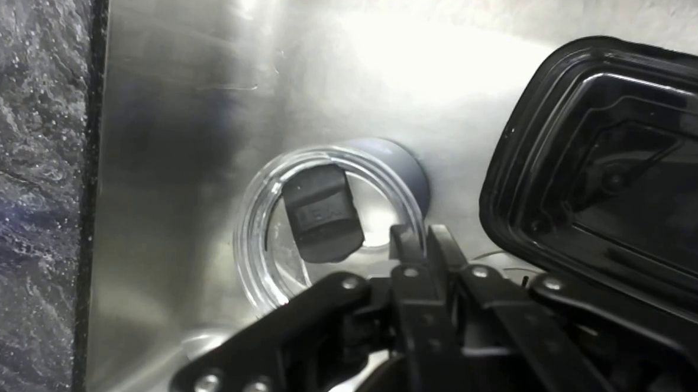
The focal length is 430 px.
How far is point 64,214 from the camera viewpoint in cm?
26.5

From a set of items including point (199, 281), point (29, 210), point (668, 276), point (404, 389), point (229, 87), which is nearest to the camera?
point (404, 389)

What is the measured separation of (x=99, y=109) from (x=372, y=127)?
0.616 feet

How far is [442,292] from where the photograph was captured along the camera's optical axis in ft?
0.468

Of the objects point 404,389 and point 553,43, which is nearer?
point 404,389

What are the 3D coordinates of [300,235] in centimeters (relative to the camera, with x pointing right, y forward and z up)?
(-2.3, 20.2, -1.9)

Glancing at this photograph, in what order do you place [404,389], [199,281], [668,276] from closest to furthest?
[404,389]
[668,276]
[199,281]

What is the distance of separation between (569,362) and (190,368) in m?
0.075

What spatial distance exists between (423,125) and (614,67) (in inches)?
4.95

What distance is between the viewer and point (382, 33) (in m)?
0.326

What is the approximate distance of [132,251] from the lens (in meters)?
0.320

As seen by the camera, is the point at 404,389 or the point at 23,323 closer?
the point at 404,389

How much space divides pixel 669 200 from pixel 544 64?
11.3 cm

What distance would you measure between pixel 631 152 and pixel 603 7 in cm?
10.1

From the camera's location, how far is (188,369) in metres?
0.088

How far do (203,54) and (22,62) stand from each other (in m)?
0.116

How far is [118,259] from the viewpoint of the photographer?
0.308m

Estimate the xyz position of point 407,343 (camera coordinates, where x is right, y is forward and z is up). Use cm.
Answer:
(1.2, 8.9, -3.0)

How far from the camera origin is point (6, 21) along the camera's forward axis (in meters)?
0.252

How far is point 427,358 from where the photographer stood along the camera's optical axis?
0.274ft

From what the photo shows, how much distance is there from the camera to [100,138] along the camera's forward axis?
0.260 metres

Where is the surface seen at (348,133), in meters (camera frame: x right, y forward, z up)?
(-0.001, 0.351, 0.050)

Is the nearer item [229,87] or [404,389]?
[404,389]
